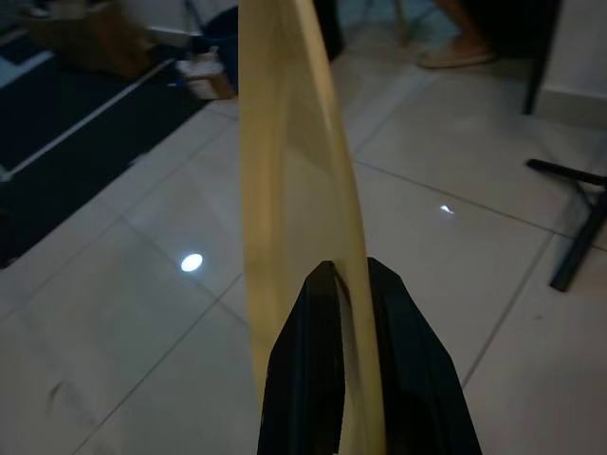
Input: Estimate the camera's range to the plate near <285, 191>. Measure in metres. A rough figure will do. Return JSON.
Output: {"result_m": 0.17}
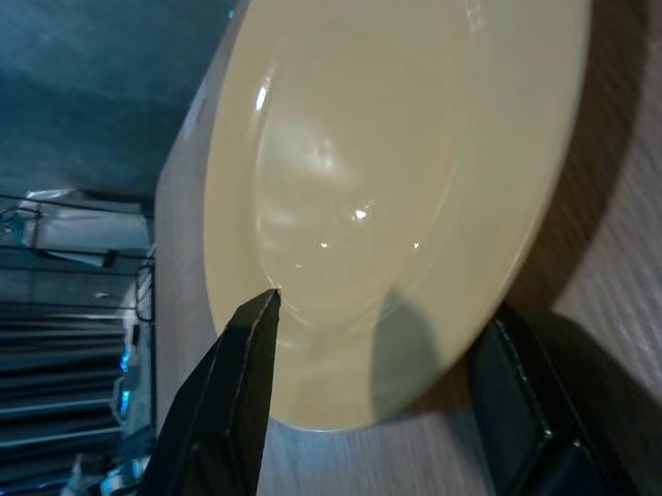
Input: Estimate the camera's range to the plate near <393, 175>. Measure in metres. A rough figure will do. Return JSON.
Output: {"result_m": 0.13}
